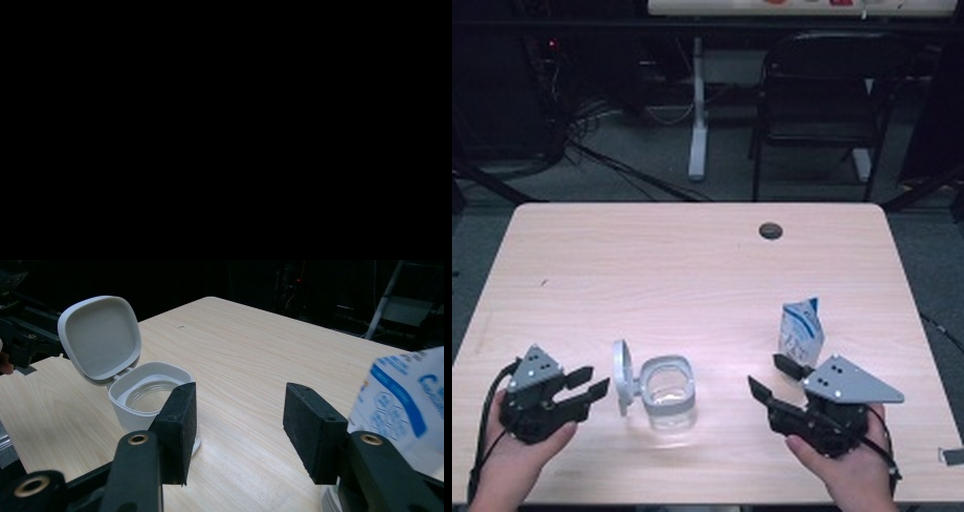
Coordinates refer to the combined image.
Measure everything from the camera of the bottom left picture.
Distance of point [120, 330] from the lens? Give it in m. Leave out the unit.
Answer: 0.235
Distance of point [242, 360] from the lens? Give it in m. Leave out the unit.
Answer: 0.444
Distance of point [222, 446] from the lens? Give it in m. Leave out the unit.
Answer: 0.293
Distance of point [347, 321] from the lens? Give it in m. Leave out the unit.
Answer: 1.919
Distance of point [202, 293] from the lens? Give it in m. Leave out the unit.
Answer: 1.552
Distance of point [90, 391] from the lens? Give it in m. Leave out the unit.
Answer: 0.380
